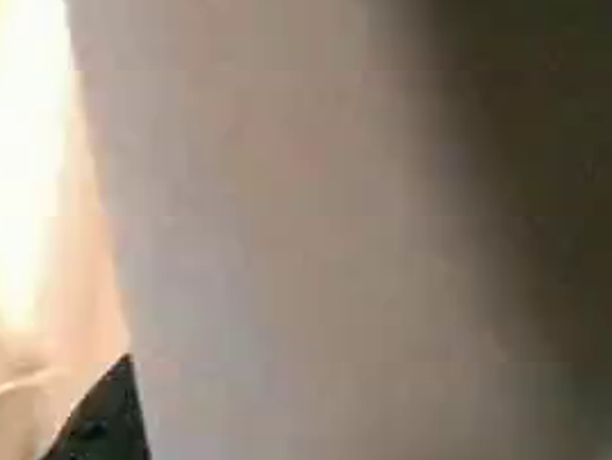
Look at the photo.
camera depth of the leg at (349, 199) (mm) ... 47
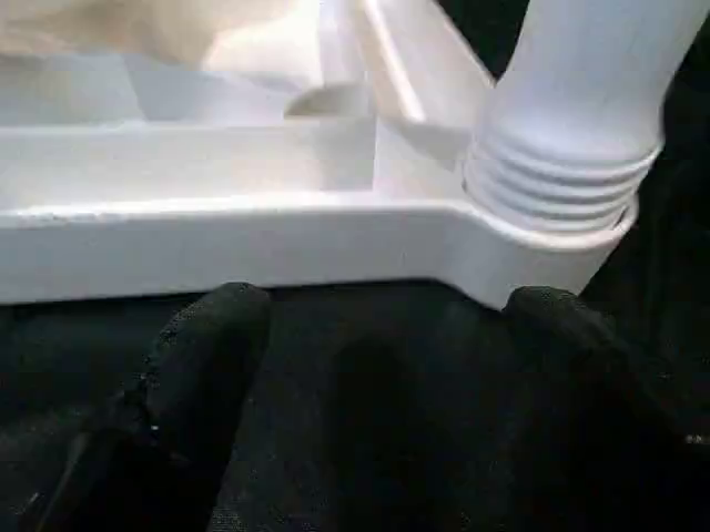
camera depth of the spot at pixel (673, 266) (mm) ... 208
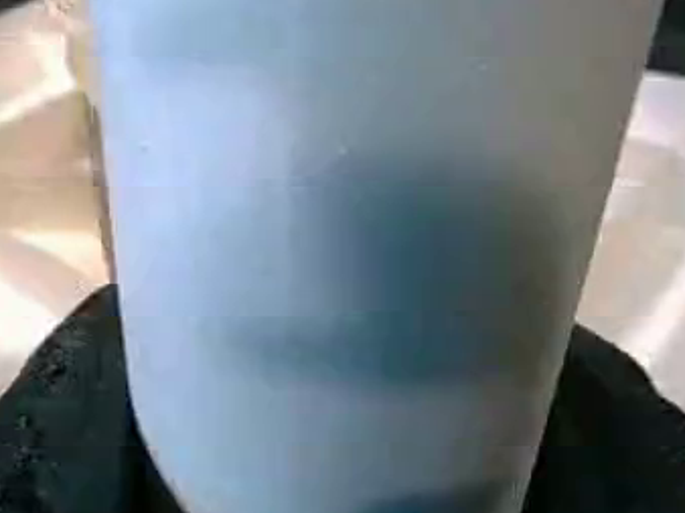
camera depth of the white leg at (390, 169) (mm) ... 55
